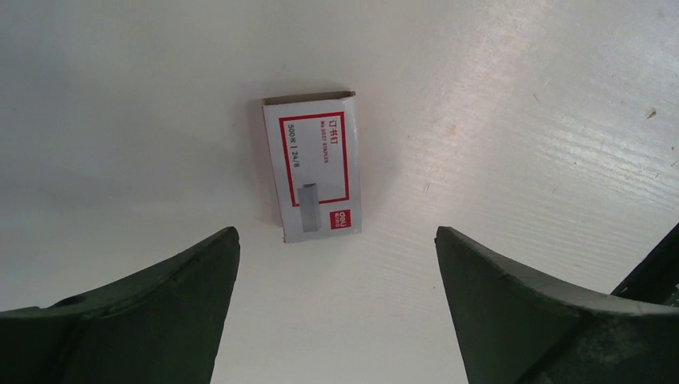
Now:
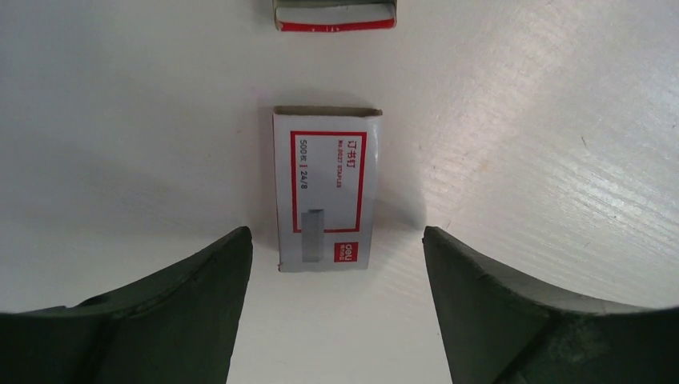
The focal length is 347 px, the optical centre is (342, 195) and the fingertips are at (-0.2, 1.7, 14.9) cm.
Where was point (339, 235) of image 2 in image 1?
[332, 204]
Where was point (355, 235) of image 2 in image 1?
[346, 203]
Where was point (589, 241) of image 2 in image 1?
[556, 187]
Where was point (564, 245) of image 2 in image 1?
[533, 193]
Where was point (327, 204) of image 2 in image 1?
[319, 178]
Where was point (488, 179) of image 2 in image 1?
[457, 141]
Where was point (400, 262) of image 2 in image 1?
[390, 224]
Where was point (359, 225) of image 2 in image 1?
[348, 194]
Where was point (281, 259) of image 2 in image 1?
[285, 232]
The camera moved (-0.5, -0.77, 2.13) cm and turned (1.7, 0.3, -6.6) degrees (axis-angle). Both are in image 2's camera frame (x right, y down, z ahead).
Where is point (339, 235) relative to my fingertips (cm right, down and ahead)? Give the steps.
Same point in image 1: (332, 204)
Lens distortion: small
With the camera's turn undone = (332, 204) rotated by (-1.7, -0.3, 6.6) degrees = (329, 213)
Parallax in y = 213 - 235 = -22 px
Pixels from centre = 213 - 195 = 18 px
Depth = (focal length * move down - pixels from centre * move ahead) / parallax = (347 * (-0.77) - 18 * 2.13) / (-22) = (-267.19 - 38.34) / (-22) = -305.53 / (-22) = 13.9 cm
Right of the camera = (x - centre x) * depth / focal length = (339 - 342) * 13.9 / 347 = -0.1 cm
Down from the camera = (y - centre y) * depth / focal length = (235 - 195) * 13.9 / 347 = 1.6 cm
From the fingertips = (right, down, depth) - fingertips = (-0.1, 1.6, 13.9) - (-0.2, 1.7, 14.9) = (0.1, -0.1, -1.0) cm
Between the fingers? yes
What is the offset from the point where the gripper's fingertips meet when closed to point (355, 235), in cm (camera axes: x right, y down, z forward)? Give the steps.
Same point in image 1: (346, 203)
Lens distortion: small
With the camera's turn undone = (346, 203) rotated by (-1.7, -0.3, 6.6) degrees = (343, 214)
Parallax in y = 214 - 235 = -21 px
Pixels from centre = 214 - 195 = 19 px
Depth = (focal length * move down - pixels from centre * move ahead) / parallax = (347 * (-0.77) - 19 * 2.13) / (-21) = (-267.19 - 40.47) / (-21) = -307.66 / (-21) = 14.7 cm
Right of the camera = (x - centre x) * depth / focal length = (355 - 342) * 14.7 / 347 = 0.6 cm
Down from the camera = (y - centre y) * depth / focal length = (235 - 195) * 14.7 / 347 = 1.7 cm
From the fingertips = (right, down, depth) - fingertips = (0.6, 1.7, 14.7) - (-0.2, 1.7, 14.9) = (0.8, 0.0, -0.2) cm
Between the fingers? yes
